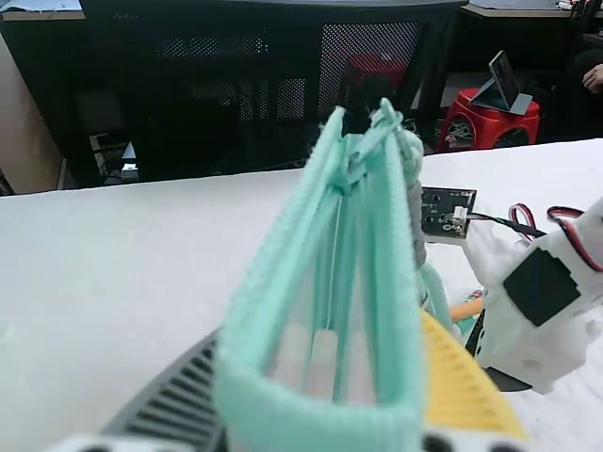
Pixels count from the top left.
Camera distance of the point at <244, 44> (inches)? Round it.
22 in.
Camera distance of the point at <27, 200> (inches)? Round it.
19 in.
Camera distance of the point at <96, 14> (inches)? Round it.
20 in.
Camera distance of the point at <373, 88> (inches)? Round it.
25 in.
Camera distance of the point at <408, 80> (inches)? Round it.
26 in.
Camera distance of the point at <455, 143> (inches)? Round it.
67 in.
